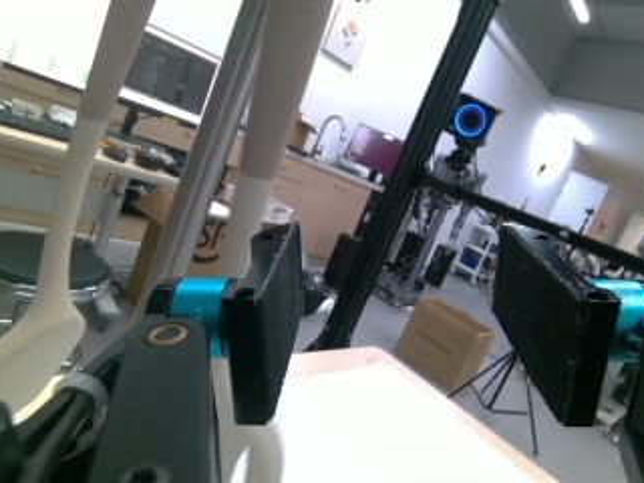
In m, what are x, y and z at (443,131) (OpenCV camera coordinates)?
(0.392, -0.352, 1.373)

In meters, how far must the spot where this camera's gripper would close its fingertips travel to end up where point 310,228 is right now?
3.307

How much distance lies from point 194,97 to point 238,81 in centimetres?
179.5

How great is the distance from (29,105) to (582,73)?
19.686 feet

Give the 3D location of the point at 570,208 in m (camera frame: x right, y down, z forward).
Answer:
(3.164, -0.423, 5.299)

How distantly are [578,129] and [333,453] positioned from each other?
6425 mm

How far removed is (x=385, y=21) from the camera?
3.543 meters

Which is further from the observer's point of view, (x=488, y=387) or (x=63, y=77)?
(x=488, y=387)

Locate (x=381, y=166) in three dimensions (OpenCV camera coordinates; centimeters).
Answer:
(50.7, -63.8, 367.3)

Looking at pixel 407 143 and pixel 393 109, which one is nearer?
pixel 407 143

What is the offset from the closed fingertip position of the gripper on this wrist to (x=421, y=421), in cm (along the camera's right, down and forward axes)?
(12.7, 25.6, 51.4)

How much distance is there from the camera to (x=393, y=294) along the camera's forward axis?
138.90 inches

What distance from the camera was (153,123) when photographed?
2.226 metres

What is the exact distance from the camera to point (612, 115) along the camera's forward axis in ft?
17.309

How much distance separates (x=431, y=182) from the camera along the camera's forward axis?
1.413 m

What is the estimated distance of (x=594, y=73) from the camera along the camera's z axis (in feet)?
17.213

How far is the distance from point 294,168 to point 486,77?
2812 mm

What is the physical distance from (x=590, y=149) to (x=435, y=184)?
533.7 cm

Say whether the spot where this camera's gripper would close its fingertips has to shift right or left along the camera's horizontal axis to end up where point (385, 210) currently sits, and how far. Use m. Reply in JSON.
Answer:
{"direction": "right", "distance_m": 0.202}

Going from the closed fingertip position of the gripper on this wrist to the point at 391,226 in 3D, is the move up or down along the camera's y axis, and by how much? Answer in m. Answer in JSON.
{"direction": "up", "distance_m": 0.060}

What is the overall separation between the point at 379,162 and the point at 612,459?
261.9 centimetres

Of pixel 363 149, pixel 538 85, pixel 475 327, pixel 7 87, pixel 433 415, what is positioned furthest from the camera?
pixel 538 85

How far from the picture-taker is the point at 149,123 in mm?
2216

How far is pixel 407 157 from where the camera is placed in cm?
145.6

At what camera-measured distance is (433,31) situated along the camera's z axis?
3.824m

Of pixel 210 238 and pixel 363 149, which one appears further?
pixel 363 149

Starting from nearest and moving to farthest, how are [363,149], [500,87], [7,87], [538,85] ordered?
[7,87]
[363,149]
[500,87]
[538,85]
